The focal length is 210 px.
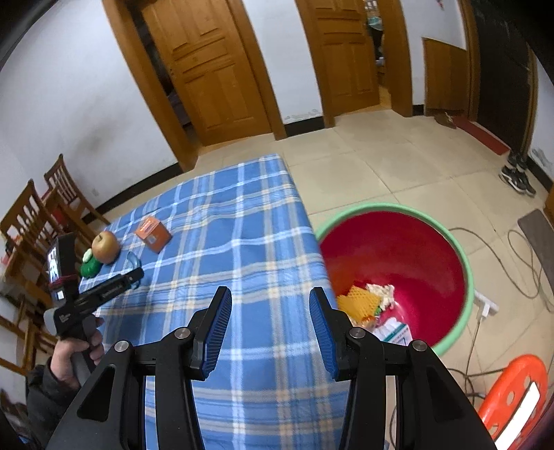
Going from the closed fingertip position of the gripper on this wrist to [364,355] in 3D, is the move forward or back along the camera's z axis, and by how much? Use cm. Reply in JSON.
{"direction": "back", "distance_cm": 7.1}

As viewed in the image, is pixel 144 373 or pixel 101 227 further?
pixel 101 227

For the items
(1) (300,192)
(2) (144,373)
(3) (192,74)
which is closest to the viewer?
(2) (144,373)

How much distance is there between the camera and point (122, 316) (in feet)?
0.90

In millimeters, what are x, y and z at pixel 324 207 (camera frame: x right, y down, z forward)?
(272, -149, 1081)

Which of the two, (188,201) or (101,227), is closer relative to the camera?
(188,201)

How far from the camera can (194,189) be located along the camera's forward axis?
1.419 feet

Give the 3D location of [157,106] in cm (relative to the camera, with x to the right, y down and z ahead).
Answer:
(-93.0, -105.5, 131.5)

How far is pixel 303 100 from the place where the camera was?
4.815ft

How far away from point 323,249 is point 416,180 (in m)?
1.10

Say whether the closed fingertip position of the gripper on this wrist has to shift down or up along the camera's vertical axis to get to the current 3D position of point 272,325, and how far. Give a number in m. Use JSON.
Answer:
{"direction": "down", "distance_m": 0.059}

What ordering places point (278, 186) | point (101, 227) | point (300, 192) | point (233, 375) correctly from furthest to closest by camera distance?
point (101, 227)
point (300, 192)
point (278, 186)
point (233, 375)

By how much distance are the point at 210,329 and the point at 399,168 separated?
141.5 centimetres

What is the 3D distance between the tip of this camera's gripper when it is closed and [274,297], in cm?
11.1

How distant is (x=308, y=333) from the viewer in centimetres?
20.0

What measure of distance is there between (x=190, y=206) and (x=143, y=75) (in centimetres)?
159.9

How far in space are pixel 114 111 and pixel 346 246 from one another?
200.9cm

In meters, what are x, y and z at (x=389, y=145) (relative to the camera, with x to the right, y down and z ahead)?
(0.865, -0.677, 1.310)

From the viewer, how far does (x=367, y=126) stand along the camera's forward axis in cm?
155.1

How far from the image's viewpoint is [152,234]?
32.3cm

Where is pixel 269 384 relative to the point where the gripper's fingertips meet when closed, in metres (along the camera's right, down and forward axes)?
(-0.003, 0.109, 0.046)

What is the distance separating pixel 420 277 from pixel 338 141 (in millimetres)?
1431

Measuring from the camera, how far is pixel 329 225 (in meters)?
0.31

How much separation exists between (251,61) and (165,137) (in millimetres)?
952

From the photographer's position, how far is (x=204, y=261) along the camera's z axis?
302mm

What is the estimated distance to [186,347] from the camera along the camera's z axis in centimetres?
6.7

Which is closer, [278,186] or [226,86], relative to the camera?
[278,186]
